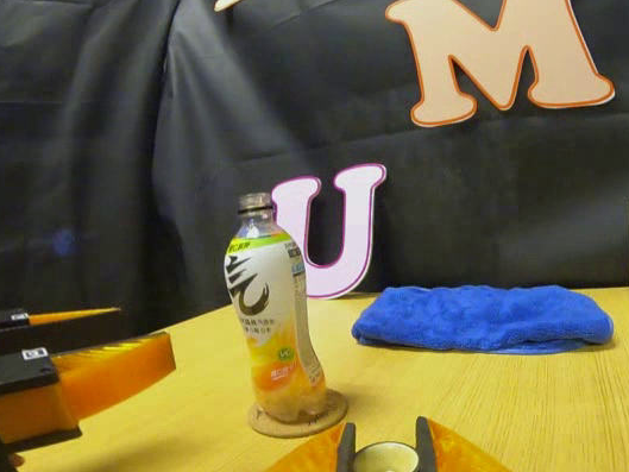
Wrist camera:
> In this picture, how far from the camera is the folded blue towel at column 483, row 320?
41.4 cm
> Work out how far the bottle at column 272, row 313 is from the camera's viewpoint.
27.5 cm
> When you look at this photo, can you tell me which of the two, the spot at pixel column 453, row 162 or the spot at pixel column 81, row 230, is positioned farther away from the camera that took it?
The spot at pixel column 81, row 230
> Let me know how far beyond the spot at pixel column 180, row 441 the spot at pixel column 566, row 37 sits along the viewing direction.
19.0 cm
